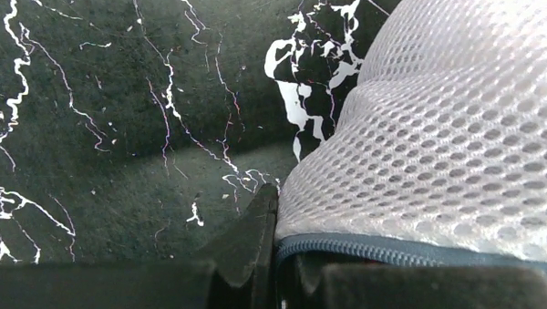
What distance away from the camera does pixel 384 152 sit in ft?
0.309

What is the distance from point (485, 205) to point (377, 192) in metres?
0.022

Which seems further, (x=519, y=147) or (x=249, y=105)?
(x=249, y=105)

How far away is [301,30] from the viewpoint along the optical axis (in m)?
0.199

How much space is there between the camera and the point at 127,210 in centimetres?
21.0

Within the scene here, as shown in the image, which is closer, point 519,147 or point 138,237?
point 519,147

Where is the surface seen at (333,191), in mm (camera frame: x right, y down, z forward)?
(15, 9, 97)

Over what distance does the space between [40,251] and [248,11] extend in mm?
161

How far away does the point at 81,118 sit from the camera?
18.6 centimetres

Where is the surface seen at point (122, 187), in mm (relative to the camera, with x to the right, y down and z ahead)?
(-77, 17, 205)

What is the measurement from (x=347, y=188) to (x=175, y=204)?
144 mm

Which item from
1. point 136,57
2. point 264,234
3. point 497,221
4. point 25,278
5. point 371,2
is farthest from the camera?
point 371,2

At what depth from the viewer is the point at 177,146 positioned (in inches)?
8.06

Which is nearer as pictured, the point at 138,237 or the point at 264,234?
the point at 264,234

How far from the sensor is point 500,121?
0.260 feet

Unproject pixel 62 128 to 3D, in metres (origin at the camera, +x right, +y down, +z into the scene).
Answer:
(-0.099, -0.012, 0.186)

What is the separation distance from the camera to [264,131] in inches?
8.48

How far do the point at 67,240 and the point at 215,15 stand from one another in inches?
5.42

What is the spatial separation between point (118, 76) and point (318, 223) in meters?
0.135

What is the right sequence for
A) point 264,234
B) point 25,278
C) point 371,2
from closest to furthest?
point 25,278, point 264,234, point 371,2

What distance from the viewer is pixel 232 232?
98 mm

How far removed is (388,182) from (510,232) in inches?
1.05

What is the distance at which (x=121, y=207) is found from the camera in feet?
0.686
